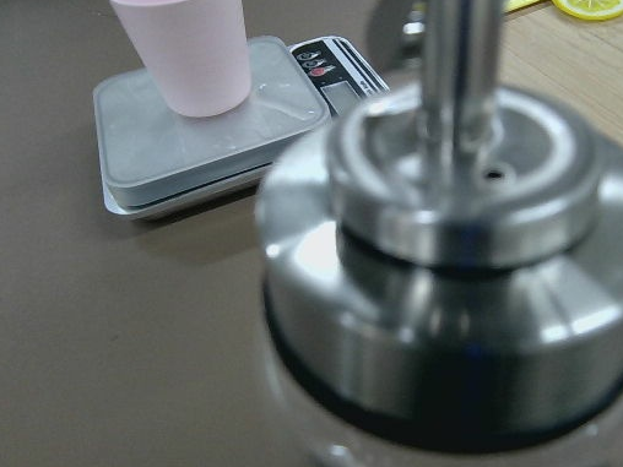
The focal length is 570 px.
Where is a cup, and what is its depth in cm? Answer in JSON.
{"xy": [177, 1], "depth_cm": 30.7}
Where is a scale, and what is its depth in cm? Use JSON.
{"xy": [166, 161], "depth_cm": 34.7}
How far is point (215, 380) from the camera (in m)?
0.278
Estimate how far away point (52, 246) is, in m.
0.355
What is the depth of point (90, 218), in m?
0.371
